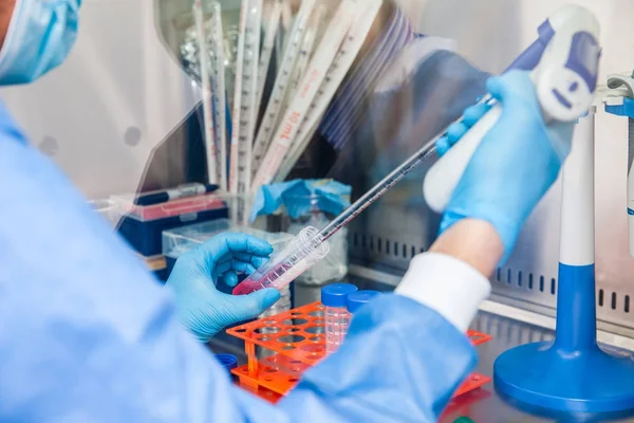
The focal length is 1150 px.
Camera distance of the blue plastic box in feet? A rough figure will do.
Around 5 feet
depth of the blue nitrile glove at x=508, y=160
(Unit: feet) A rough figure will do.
Around 3 feet
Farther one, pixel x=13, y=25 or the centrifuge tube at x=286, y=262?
The centrifuge tube at x=286, y=262
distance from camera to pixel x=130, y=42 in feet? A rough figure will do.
Around 5 feet
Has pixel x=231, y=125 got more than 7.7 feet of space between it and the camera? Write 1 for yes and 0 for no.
0
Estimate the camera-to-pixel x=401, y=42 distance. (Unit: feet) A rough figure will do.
Around 5 feet
